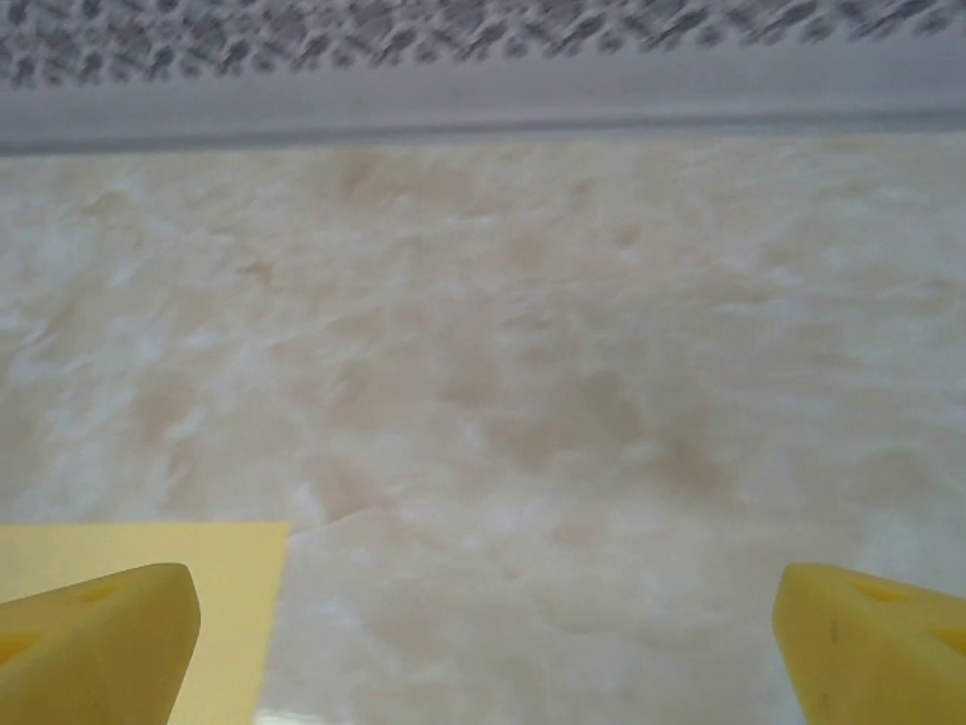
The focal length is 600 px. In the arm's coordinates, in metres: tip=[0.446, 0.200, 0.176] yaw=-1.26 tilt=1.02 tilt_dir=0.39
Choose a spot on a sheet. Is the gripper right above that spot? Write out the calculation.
Sheet: pixel (227, 589)
Spot straight below the gripper: (538, 682)
Offset right in the image ≈ -0.138 m
Offset up in the image ≈ 0.038 m
Image right, in the arm's axes = (cos(yaw), sin(yaw)) = (cos(-1.26), sin(-1.26)) = (0.306, -0.952)
Image up, in the arm's axes = (-sin(yaw), cos(yaw)) = (0.952, 0.306)
Move = offset right · image right + offset up · image up = -0.138 · (0.306, -0.952) + 0.038 · (0.952, 0.306) = (-0.006, 0.143) m
New position = tip + move = (0.446, 0.200) + (-0.006, 0.143) = (0.440, 0.343) m
Length of the move = √((-0.006)² + 0.143²) = 0.143 m
Lined up (within 0.02 m)? 0.143 ≥ 0.02, so no
